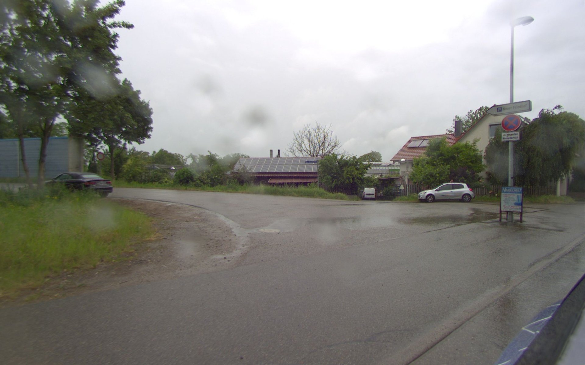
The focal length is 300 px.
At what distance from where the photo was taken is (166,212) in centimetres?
1147

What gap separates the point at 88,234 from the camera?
6.07m

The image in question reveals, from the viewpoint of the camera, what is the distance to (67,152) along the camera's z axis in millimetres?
29556

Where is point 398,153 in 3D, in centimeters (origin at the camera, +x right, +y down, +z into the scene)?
(1351, -307, 3701)

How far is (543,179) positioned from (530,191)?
9.07 feet

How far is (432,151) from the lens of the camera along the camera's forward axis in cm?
2859

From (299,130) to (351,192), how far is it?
14.2 metres

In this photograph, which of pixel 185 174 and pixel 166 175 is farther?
pixel 166 175

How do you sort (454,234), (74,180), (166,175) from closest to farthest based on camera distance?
(454,234)
(74,180)
(166,175)

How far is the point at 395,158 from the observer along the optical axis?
36.4m

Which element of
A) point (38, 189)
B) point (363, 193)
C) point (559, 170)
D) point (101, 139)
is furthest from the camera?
point (363, 193)

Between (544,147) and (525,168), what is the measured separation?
8.33 ft

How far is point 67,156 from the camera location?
29543 millimetres

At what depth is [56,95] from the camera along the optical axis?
10246mm

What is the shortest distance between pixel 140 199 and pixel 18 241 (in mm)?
11221

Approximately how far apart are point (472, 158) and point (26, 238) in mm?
29829

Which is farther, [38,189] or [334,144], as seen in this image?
[334,144]

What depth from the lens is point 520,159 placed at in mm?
23833

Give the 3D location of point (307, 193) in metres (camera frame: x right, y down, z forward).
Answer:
(1.39, 1.02, 21.64)

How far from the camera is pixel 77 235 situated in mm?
5450

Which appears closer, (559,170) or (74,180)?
(74,180)

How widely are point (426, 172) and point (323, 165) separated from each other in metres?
8.99

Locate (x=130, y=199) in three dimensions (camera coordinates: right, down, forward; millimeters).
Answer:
(-8318, 1023, 15902)
